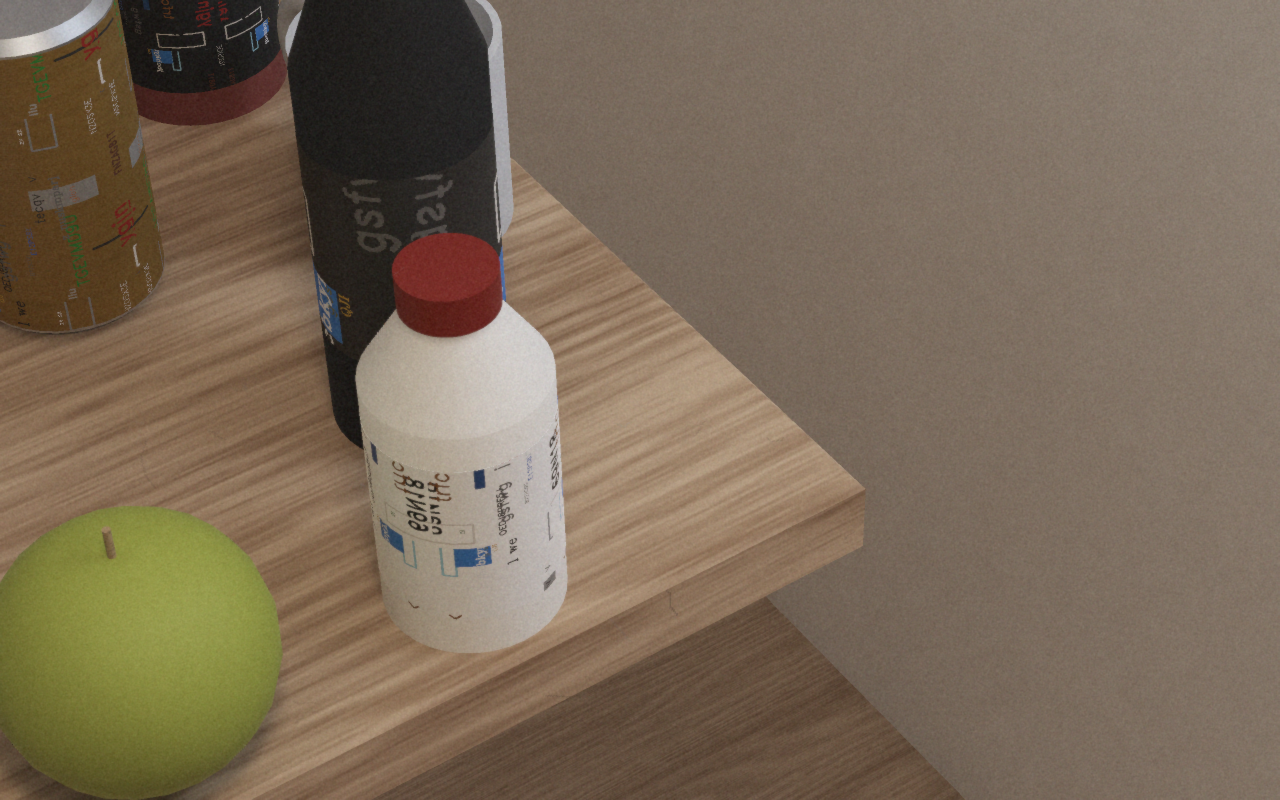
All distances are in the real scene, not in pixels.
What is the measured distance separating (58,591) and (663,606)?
0.643 ft

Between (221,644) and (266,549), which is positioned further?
(266,549)

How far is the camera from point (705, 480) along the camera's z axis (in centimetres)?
85.3

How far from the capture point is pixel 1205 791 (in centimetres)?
133.7

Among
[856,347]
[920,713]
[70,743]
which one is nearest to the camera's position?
[70,743]

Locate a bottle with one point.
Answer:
[462, 454]

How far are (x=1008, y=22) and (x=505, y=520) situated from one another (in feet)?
1.765

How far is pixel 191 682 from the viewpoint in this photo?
71.7 cm

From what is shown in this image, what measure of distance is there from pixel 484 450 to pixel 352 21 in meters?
0.129

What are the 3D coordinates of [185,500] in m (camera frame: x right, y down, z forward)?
(-0.146, 0.032, 0.852)

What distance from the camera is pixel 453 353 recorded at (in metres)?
0.736

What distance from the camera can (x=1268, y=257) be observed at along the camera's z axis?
3.691ft

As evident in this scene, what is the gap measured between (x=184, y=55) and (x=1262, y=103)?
1.434 feet

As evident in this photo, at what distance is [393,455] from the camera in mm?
753

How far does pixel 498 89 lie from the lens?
35.85 inches

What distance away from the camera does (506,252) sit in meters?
0.941

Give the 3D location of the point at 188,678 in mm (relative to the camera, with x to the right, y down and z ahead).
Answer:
(-122, 75, 717)

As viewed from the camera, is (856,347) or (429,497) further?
(856,347)
